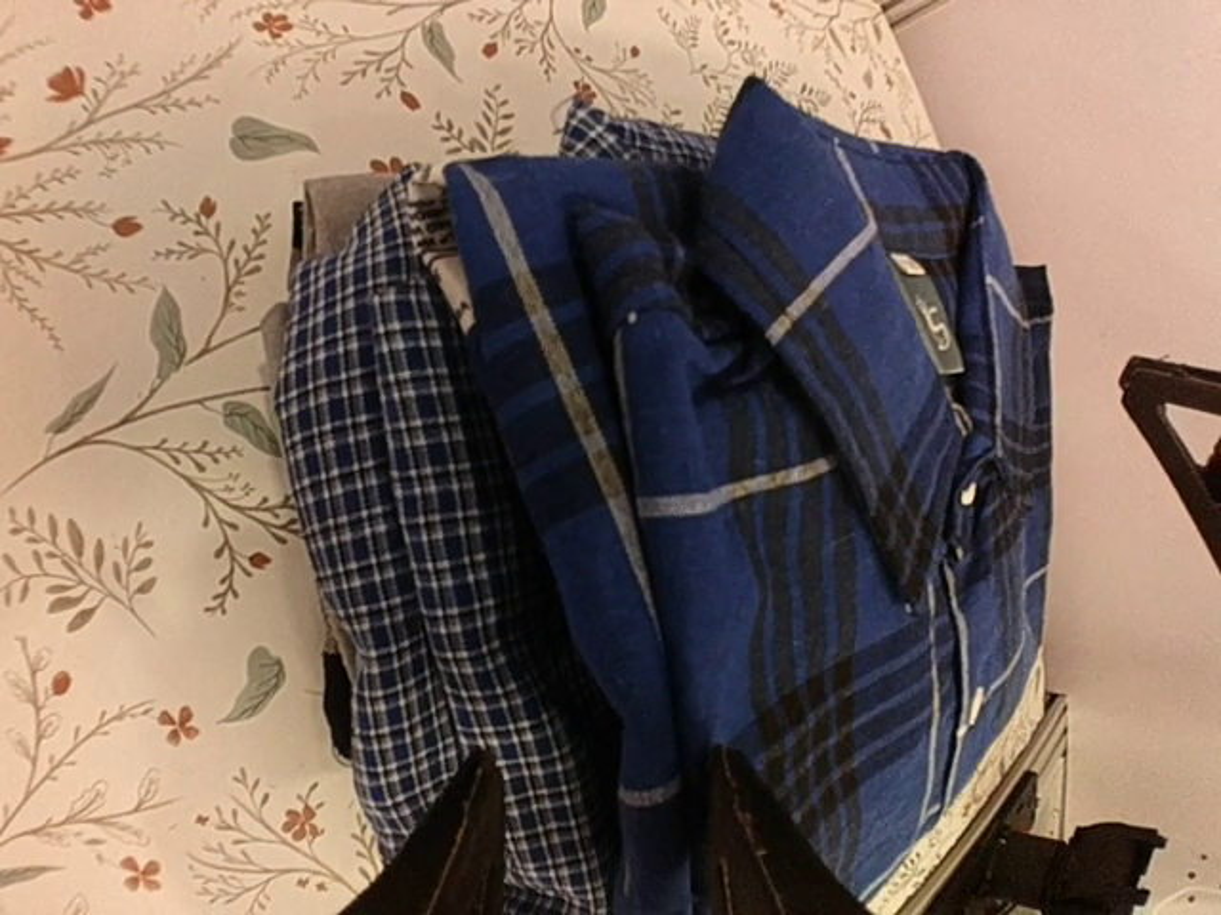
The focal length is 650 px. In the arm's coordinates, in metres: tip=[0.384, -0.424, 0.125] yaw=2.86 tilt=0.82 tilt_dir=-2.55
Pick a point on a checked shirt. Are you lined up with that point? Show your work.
Checked shirt: at (401, 572)
Spot straight below the gripper: (521, 734)
Gap right in the picture ≈ -0.020 m
Gap up in the picture ≈ 0.032 m
Picture right, in the arm's axes = (cos(yaw), sin(yaw)) = (cos(2.86), sin(2.86)) = (-0.961, 0.278)
Picture up, in the arm's axes = (-sin(yaw), cos(yaw)) = (-0.278, -0.961)
Move = gap right × picture right + gap up × picture up = -0.020 × (-0.961, 0.278) + 0.032 × (-0.278, -0.961) = (0.010, -0.036) m
Goal = tip + move = (0.384, -0.424) + (0.010, -0.036) = (0.394, -0.460) m
Length of the move = √(0.010² + (-0.036)²) = 0.037 m
Lined up (within 0.02 m)? 0.037 ≥ 0.02, so no
